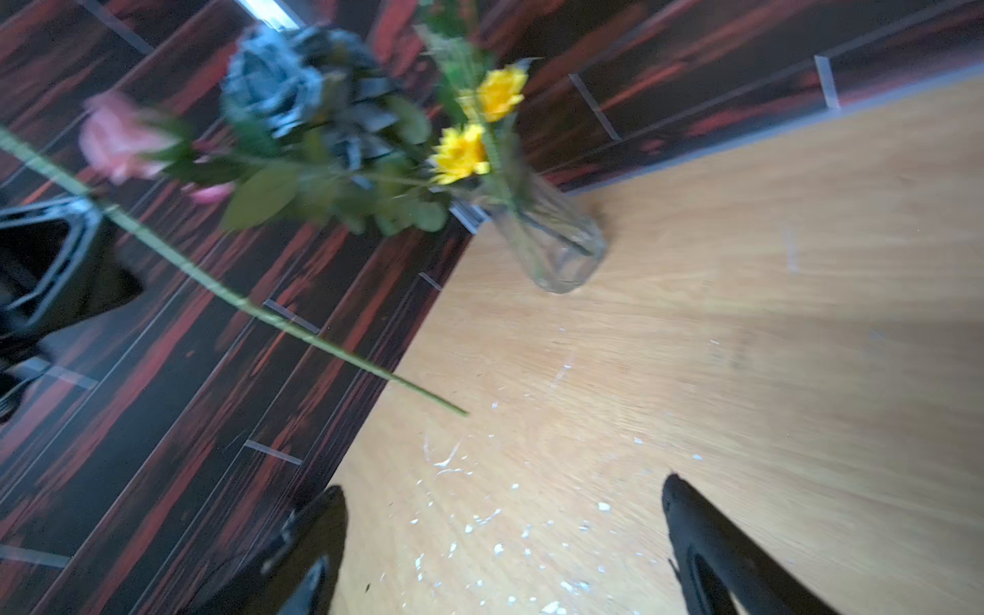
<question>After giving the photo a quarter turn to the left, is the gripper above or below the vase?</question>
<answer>Below</answer>
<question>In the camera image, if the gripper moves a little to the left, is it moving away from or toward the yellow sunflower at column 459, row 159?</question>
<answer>Toward</answer>
